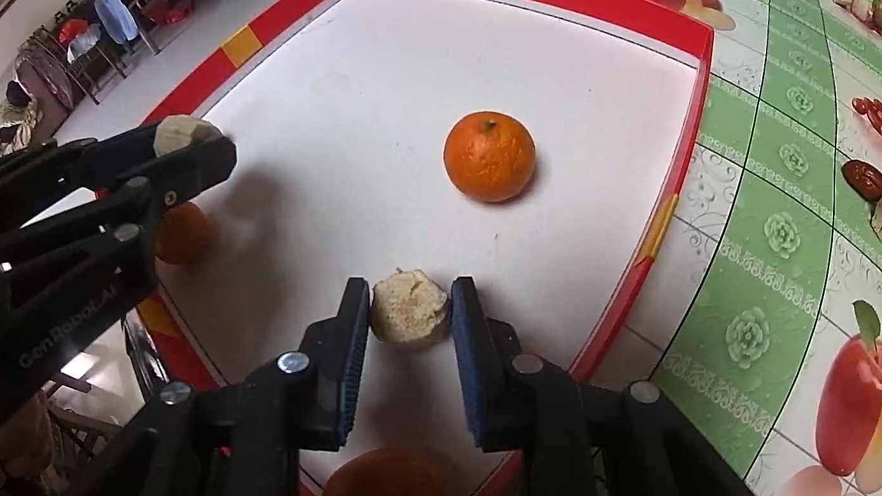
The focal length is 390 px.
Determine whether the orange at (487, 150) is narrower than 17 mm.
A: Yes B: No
B
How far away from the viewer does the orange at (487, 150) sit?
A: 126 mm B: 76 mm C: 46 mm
A
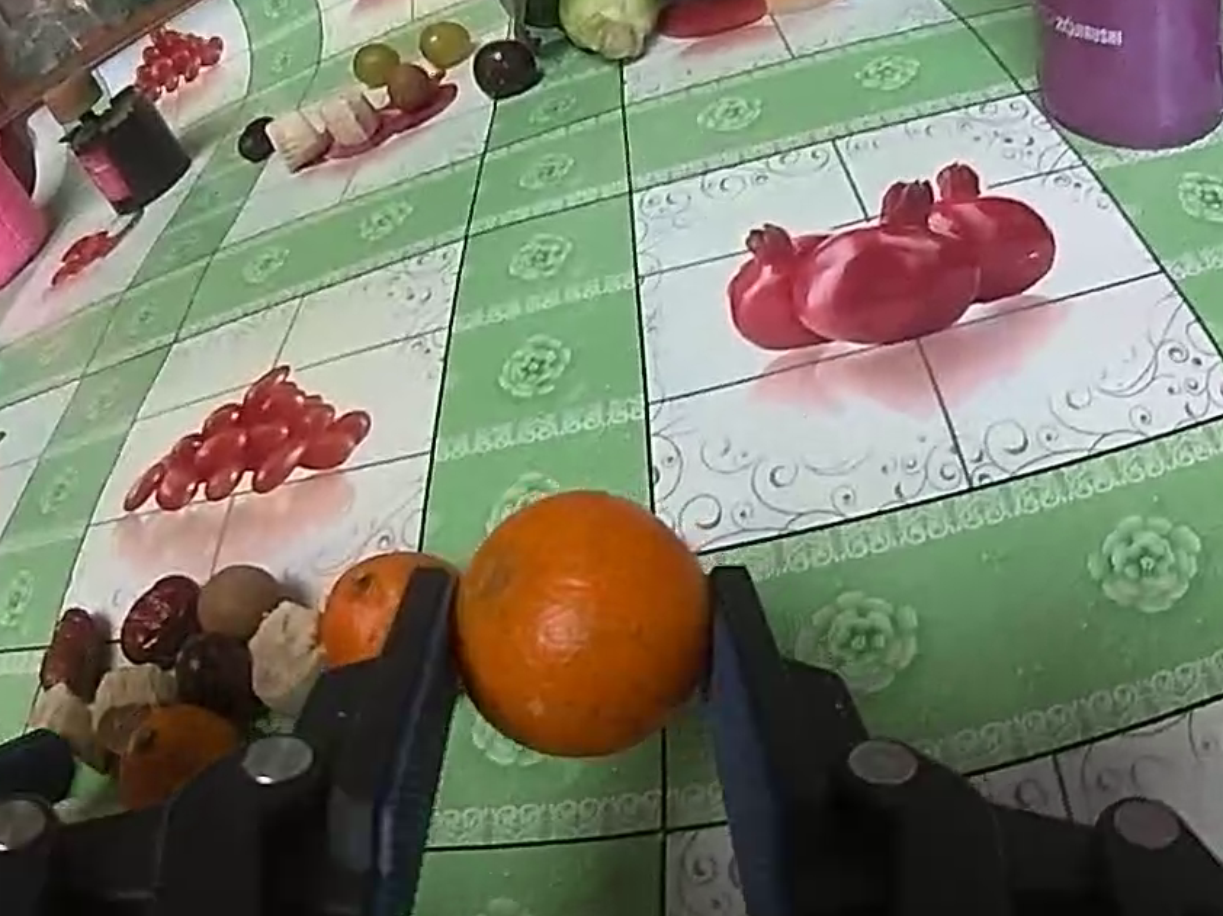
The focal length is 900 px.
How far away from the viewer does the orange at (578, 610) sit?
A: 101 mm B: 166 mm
A
